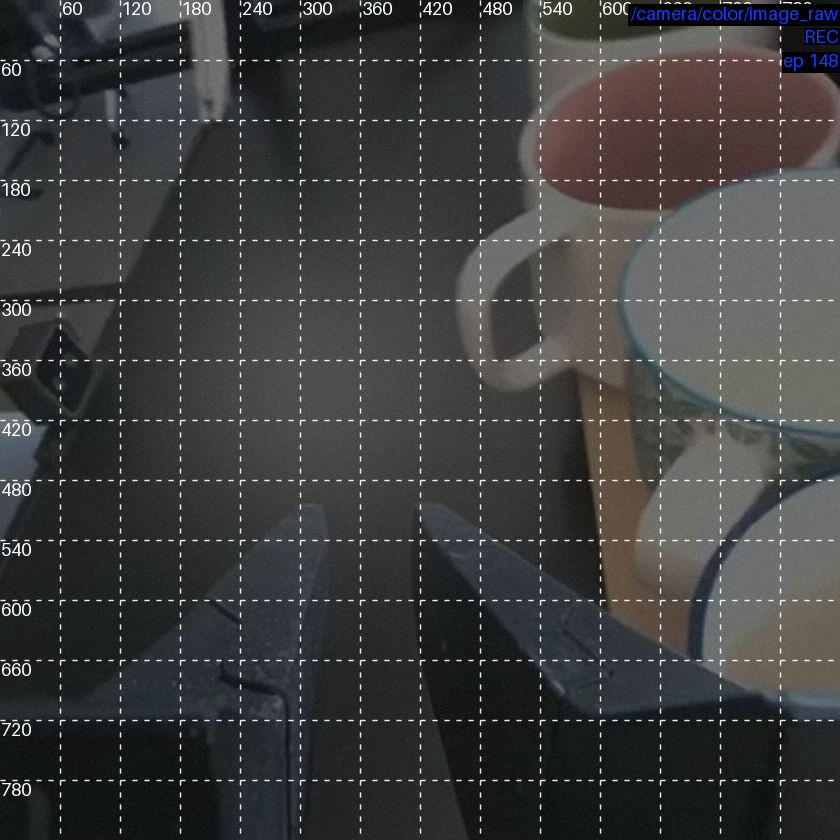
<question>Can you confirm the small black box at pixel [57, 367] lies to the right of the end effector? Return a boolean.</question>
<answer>false</answer>
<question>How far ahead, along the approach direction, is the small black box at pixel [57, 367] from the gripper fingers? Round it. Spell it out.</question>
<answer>thirty-two centimetres</answer>
